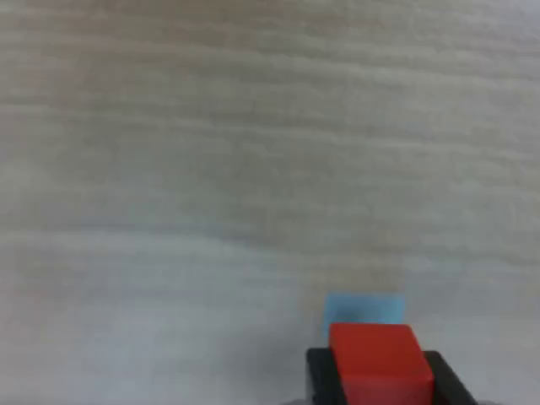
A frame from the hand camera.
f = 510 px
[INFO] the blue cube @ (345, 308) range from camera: 0.179 m
